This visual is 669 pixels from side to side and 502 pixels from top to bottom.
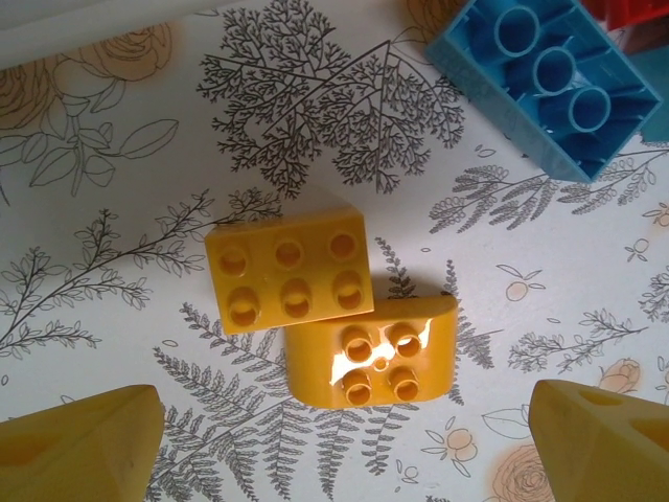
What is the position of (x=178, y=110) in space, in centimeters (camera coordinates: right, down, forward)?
(-5.0, -4.4, 12.7)

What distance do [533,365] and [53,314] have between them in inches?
7.08

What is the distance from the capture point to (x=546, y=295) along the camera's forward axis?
6.18 inches

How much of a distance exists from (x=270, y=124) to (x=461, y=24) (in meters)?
0.063

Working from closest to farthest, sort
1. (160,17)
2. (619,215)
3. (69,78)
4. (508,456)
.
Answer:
(160,17) → (69,78) → (619,215) → (508,456)

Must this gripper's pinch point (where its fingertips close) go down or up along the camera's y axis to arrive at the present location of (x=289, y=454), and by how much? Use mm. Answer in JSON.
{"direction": "down", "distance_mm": 46}

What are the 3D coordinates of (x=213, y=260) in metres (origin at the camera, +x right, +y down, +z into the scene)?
(-0.037, 0.003, 0.120)

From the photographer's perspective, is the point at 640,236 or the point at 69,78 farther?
the point at 640,236

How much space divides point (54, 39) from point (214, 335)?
97 millimetres

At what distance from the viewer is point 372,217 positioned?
142mm

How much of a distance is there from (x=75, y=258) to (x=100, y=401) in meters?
0.071

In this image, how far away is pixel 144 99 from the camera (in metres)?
0.125

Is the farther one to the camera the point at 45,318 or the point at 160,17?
the point at 45,318

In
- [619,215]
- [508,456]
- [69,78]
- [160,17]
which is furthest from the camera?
[508,456]

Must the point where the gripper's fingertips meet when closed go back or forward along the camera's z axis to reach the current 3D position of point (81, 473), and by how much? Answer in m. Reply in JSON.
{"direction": "back", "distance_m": 0.027}

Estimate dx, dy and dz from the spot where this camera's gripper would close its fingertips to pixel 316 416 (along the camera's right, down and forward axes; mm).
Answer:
(-10, 30, 65)

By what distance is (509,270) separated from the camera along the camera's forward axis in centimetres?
15.3

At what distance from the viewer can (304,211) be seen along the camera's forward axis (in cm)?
13.9

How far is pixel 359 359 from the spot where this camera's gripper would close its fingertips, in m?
0.036

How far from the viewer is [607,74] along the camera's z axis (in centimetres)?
11.9

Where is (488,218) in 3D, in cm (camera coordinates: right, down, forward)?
(5.4, -1.2, 14.7)

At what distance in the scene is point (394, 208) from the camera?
14.2cm

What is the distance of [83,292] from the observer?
5.39 inches

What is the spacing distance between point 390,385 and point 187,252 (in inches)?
3.21

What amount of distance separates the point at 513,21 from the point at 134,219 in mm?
130

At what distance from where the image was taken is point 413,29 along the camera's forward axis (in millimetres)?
129
